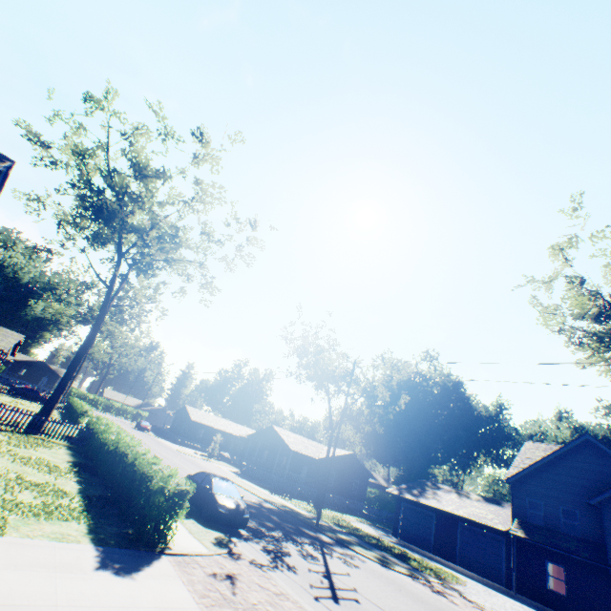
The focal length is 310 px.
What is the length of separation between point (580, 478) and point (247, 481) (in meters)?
28.4

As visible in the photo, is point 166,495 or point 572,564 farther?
point 572,564

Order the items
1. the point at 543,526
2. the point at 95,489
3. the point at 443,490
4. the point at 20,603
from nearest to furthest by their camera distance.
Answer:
the point at 20,603
the point at 95,489
the point at 543,526
the point at 443,490

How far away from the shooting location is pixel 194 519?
1276 cm

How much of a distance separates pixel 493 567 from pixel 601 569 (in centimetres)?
661

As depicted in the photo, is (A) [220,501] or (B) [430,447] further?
(B) [430,447]

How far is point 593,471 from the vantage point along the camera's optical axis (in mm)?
21484

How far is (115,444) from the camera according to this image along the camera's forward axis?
15383mm

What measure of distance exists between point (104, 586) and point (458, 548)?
28458 millimetres

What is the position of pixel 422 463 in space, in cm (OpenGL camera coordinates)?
(1952, -2638, -5100)

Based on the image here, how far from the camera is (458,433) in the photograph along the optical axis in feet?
188

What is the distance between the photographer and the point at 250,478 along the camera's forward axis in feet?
121

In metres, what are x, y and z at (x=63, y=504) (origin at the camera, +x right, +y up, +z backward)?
(-7.97, -6.55, -10.05)

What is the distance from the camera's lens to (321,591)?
995 centimetres

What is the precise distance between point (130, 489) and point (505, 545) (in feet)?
88.3

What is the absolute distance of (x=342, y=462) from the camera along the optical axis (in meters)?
42.1

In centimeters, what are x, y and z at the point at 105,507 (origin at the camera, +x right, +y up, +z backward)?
(-721, -728, -1101)

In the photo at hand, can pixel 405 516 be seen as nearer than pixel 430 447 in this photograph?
Yes

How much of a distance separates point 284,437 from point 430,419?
29927mm

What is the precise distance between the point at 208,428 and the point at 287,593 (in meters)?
56.0

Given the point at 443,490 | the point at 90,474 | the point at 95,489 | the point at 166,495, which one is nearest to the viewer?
the point at 166,495

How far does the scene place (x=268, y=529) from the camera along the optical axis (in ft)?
51.8

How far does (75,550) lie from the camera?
746cm
